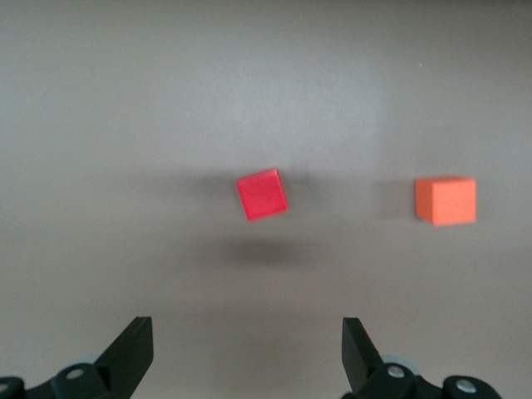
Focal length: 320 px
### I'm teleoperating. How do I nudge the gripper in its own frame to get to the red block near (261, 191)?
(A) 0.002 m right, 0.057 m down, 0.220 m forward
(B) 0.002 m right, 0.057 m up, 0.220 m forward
B

